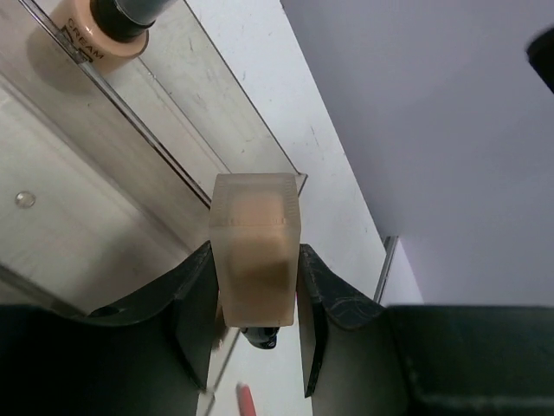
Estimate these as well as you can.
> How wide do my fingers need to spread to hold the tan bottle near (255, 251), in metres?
0.032
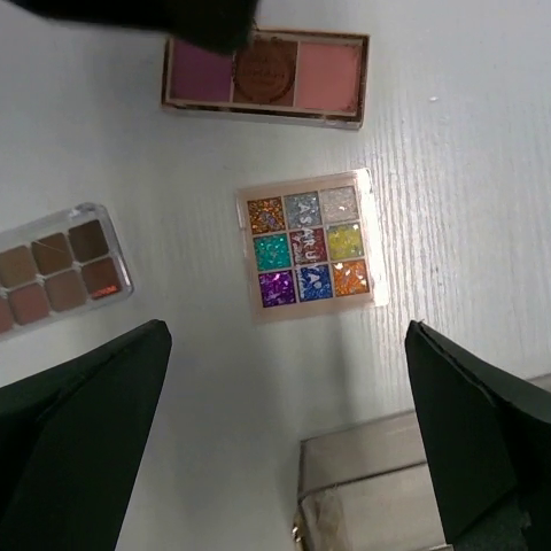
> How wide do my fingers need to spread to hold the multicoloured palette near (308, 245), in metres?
0.069
